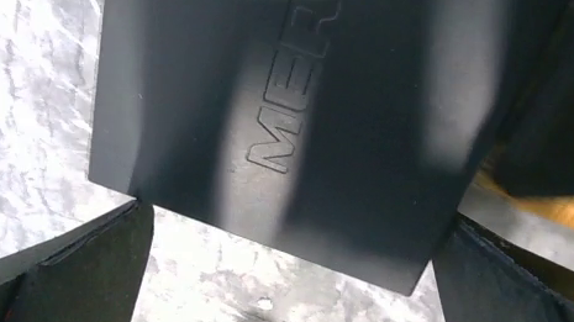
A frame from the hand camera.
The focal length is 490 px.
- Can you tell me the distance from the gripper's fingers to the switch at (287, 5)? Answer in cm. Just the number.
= 7
